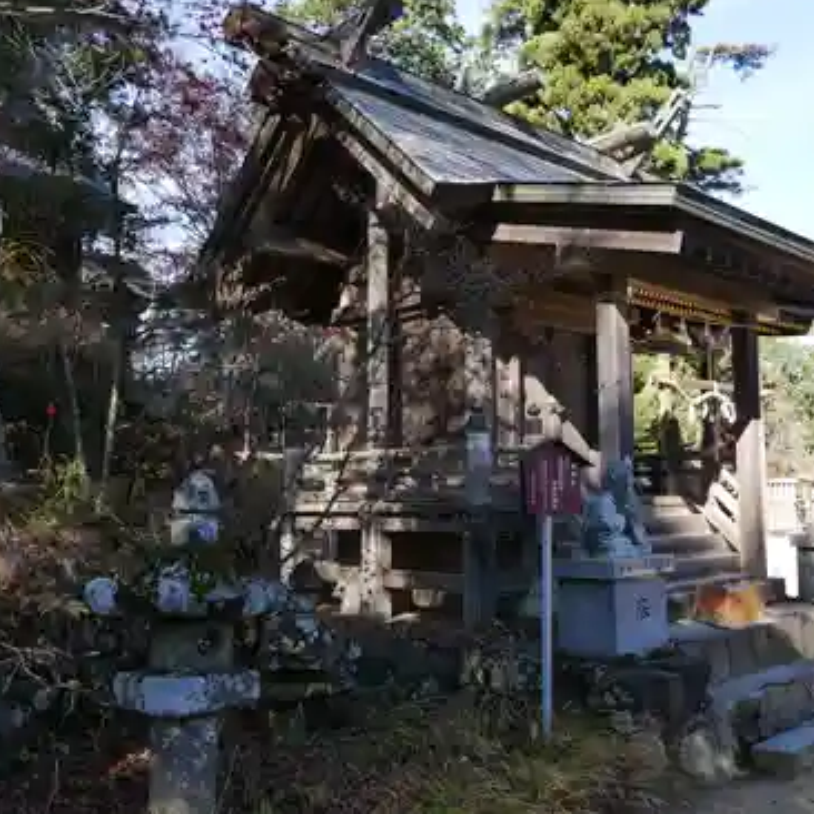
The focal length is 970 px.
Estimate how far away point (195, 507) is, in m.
4.254
